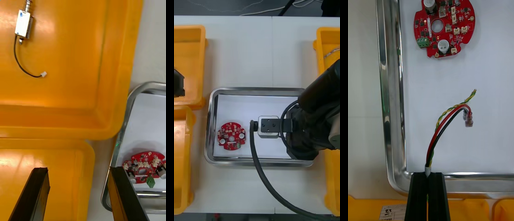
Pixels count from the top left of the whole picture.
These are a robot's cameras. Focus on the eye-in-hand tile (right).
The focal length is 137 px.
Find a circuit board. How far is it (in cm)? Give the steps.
Location: (444, 26)
Edges: (413, 28), (473, 28)
Size in pixels = 473 − 413 = 60 px
Physical size ≈ 9.0 cm
Distance = focal length × physical size ÷ size in pixels = 137 × 9.0 ÷ 60 = 20.6 cm
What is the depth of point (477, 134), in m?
0.229
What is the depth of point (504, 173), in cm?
23.7
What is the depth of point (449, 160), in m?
0.239
